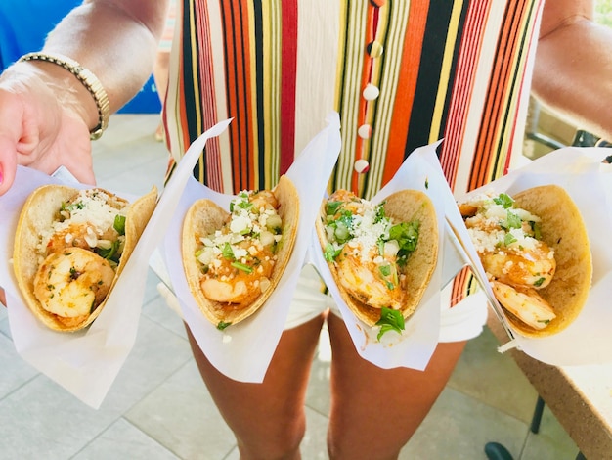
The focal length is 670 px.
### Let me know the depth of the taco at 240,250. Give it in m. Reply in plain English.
Close to 0.517 m.

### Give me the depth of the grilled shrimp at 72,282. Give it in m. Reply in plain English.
0.488 m, roughly.

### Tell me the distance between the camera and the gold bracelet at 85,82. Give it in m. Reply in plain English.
It's 0.578 m away.

